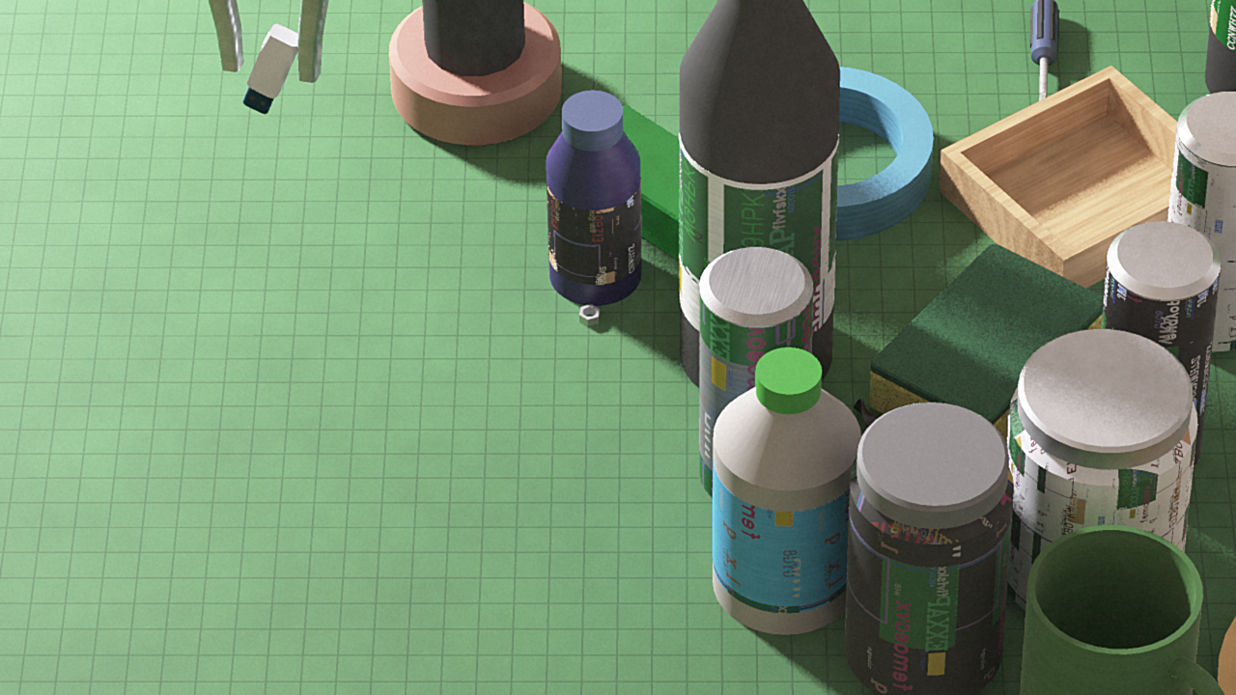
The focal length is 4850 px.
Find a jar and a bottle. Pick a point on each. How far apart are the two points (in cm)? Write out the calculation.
Jar: pixel (1098, 443), depth ≈ 219.3 cm
Bottle: pixel (783, 498), depth ≈ 221.7 cm
Difference across the image ≈ 14.4 cm
Depth difference = 221.7 − 219.3 = 2.4 cm
Straight-line distance = √(difference across the image² + depth difference²) = √(14.4² + 2.4²) = 14.6 cm
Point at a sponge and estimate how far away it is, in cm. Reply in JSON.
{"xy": [981, 336], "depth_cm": 237.8}
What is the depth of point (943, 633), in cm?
220.7
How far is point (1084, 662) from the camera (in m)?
2.145
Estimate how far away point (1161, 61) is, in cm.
256.7
